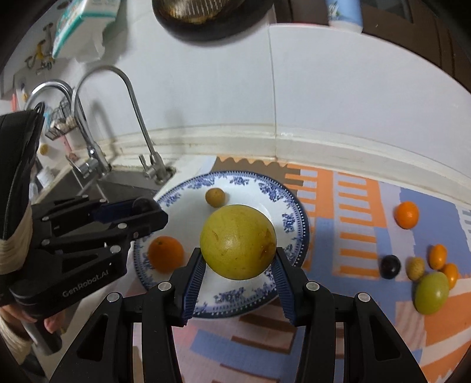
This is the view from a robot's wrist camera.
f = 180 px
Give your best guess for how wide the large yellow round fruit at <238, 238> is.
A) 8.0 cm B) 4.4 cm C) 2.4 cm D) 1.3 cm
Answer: B
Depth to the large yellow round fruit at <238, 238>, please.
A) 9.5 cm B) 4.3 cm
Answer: A
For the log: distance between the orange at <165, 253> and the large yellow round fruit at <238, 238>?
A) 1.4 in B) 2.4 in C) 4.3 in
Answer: C
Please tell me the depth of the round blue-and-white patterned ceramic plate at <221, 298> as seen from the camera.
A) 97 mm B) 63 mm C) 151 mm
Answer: C
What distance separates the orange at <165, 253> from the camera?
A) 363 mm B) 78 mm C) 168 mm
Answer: C
